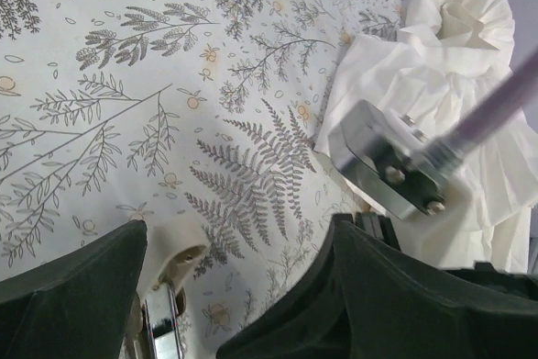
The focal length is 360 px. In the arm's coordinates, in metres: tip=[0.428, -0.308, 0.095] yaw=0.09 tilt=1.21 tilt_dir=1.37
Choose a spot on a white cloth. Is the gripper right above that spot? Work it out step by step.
White cloth: pixel (449, 56)
Where the gripper would land: (156, 239)
Offset right in the picture ≈ 0.298 m
Offset up in the picture ≈ 0.209 m
Picture right, in the arm's axes = (cos(yaw), sin(yaw)) = (cos(0.09), sin(0.09)) = (0.996, 0.090)
Picture up, in the arm's axes = (-sin(yaw), cos(yaw)) = (-0.090, 0.996)
Move = offset right × picture right + offset up × picture up = 0.298 × (0.996, 0.090) + 0.209 × (-0.090, 0.996) = (0.278, 0.235) m
New position = tip + move = (0.428, -0.308) + (0.278, 0.235) = (0.706, -0.073) m
Distance to move = √(0.278² + 0.235²) = 0.364 m
Lined up (within 0.02 m)? 0.364 ≥ 0.02, so no
